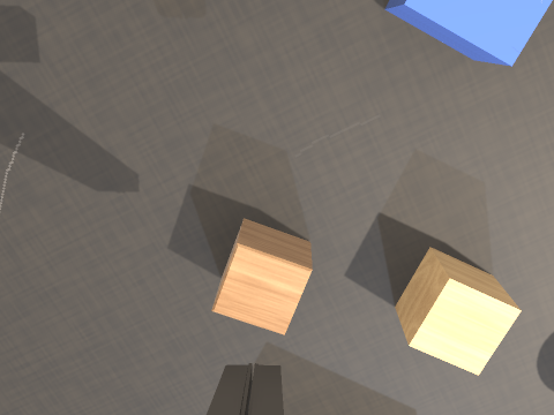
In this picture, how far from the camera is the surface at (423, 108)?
It's roughly 17.3 cm from the lens.

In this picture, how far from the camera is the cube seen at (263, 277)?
It's roughly 16.7 cm from the lens.

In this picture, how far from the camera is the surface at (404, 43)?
It's roughly 16.8 cm from the lens.

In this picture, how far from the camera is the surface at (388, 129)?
It's roughly 17.6 cm from the lens.

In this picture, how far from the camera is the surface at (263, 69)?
It's roughly 17.2 cm from the lens.

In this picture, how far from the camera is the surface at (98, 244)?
It's roughly 19.1 cm from the lens.

